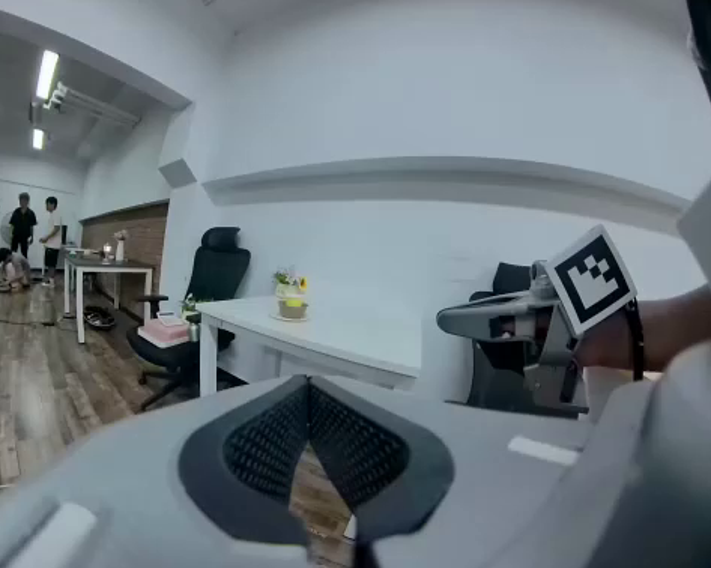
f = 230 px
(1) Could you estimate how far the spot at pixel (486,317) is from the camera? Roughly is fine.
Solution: About 21 centimeters.
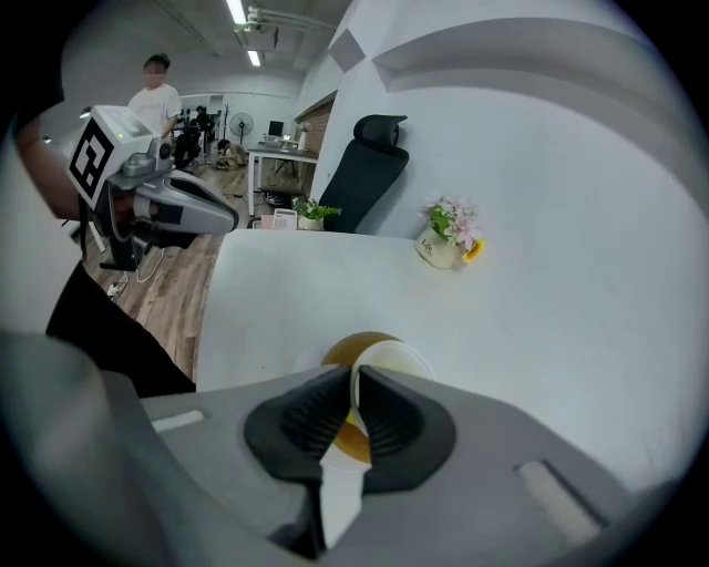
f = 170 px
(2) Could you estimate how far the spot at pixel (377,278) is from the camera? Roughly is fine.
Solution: About 32 centimeters.
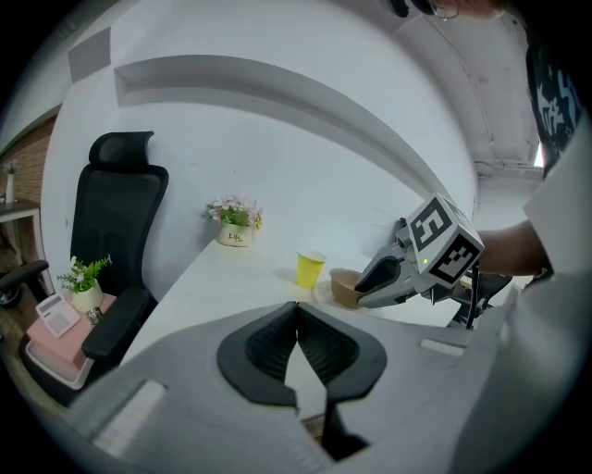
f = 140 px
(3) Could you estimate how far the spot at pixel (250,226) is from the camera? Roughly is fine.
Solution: About 50 centimeters.
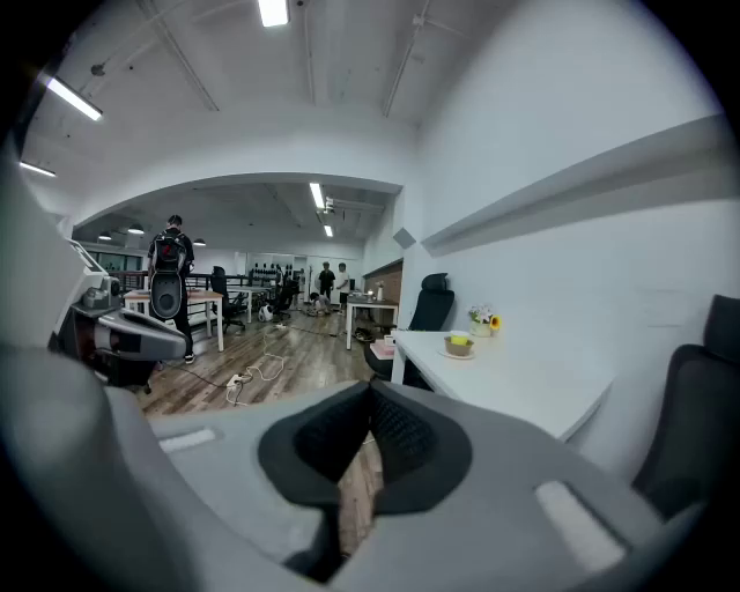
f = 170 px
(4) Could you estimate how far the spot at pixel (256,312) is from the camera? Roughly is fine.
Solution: About 415 centimeters.
